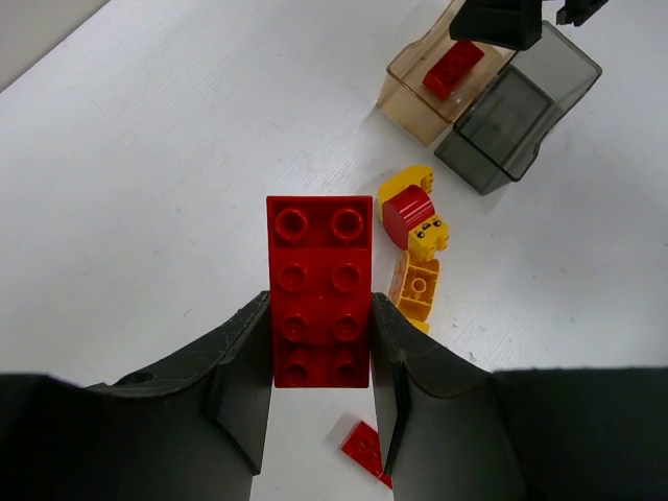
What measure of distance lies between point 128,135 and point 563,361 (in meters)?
0.49

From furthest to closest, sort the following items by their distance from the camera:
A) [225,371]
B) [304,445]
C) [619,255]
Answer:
[619,255] → [304,445] → [225,371]

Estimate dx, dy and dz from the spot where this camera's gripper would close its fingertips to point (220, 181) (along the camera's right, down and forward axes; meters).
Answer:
(-0.108, -0.090, 0.250)

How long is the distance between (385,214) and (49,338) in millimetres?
324

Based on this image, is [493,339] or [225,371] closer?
[225,371]

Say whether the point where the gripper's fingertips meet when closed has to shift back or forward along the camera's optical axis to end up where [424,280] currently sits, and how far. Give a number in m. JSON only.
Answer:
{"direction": "forward", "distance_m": 0.236}

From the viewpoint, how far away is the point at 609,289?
44.1cm

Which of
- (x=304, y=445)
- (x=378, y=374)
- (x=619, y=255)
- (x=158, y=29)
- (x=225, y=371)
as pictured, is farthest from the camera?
(x=619, y=255)

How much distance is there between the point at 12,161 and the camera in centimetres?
37.5

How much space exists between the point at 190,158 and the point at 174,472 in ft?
1.24

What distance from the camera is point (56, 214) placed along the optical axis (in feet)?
1.23

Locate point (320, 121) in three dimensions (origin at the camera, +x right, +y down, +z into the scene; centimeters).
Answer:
(-1.7, -14.0, 42.3)

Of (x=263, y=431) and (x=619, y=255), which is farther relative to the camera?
(x=619, y=255)

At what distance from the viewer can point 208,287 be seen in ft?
1.26

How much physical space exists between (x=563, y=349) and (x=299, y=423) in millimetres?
282

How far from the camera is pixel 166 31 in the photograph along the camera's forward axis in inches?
16.27

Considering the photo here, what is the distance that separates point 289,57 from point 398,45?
0.12 meters

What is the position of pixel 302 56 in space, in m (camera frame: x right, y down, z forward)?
(-0.037, -0.211, 0.430)

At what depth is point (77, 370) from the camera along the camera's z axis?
359mm

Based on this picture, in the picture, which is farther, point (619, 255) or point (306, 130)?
point (619, 255)

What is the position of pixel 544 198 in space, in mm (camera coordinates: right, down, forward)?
(227, -63, 445)

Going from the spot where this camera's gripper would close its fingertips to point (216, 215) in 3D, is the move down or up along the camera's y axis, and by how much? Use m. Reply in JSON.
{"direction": "up", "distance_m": 0.056}

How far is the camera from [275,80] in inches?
16.61

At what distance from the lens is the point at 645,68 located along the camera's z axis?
489 mm

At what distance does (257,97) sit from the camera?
41.7cm

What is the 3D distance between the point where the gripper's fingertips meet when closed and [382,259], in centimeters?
26.6

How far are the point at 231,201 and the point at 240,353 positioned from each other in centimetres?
32.4
